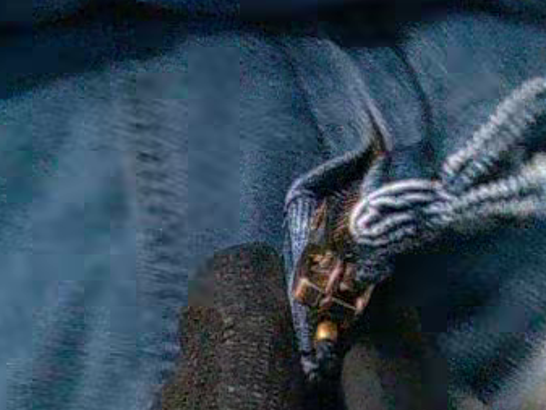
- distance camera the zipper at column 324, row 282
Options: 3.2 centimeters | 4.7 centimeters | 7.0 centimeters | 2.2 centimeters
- 7.0 centimeters
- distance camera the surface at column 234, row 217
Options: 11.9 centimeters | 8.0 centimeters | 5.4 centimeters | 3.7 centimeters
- 11.9 centimeters
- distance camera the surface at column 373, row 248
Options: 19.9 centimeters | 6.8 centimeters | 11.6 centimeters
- 6.8 centimeters
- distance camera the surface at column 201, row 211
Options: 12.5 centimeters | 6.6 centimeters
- 12.5 centimeters
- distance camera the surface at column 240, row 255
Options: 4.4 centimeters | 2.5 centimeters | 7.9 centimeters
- 7.9 centimeters
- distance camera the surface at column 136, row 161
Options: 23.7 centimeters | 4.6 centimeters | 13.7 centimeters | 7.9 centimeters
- 13.7 centimeters
